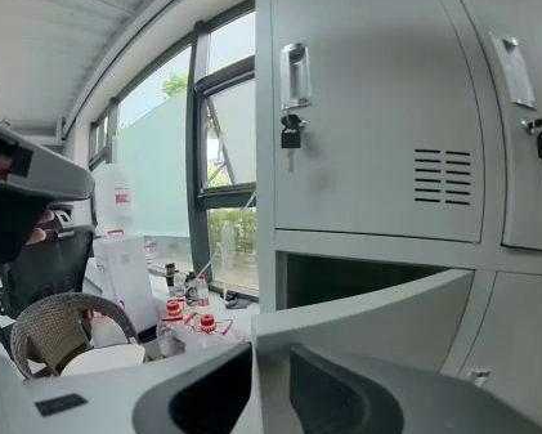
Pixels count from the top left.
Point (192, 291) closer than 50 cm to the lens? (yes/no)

no

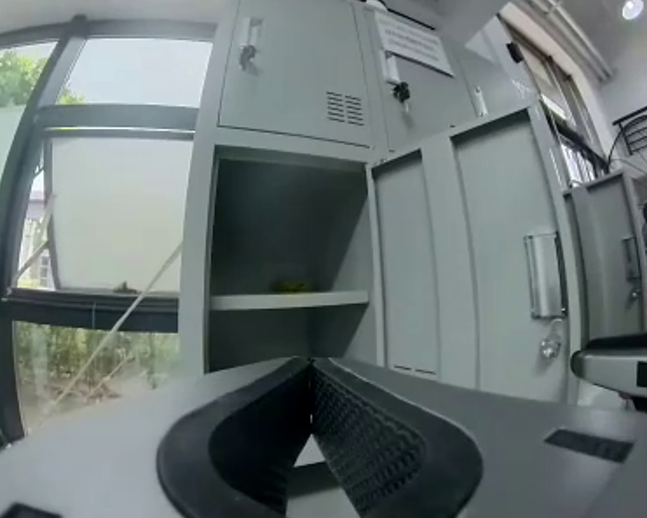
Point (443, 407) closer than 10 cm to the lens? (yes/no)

yes

